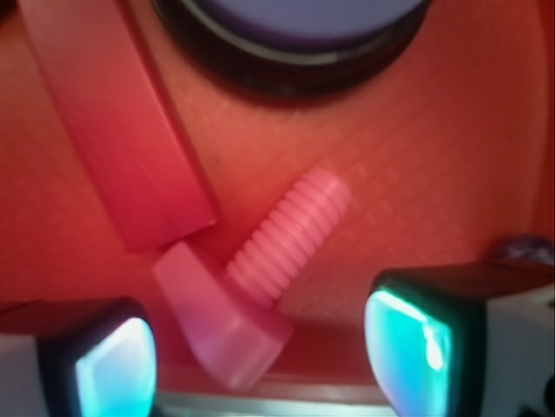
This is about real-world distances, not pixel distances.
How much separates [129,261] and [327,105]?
0.090 m

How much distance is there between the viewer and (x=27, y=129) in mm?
92

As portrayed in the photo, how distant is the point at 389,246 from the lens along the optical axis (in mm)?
110

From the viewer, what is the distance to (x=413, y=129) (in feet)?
0.341

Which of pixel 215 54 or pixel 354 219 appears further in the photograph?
pixel 354 219

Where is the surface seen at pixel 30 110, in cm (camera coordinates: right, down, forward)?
(-8.0, -3.5, 9.2)

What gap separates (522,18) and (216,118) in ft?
0.443

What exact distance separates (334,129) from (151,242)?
0.072m

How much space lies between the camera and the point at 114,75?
3.04 inches

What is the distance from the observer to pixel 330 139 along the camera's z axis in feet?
0.332

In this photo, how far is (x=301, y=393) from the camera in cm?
9.8

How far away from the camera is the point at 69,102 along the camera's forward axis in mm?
77

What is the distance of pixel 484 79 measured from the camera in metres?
0.104

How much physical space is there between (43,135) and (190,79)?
55mm

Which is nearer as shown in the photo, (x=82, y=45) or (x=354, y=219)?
(x=82, y=45)

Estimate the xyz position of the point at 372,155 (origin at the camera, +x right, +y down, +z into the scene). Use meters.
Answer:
(0.039, -0.021, 0.104)

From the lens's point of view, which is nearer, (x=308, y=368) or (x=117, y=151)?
(x=117, y=151)

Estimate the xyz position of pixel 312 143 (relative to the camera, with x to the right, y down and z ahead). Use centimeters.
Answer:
(1.7, -2.4, 10.1)

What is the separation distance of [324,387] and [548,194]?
12.2 cm

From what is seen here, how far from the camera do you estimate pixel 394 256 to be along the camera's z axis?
11.0 centimetres
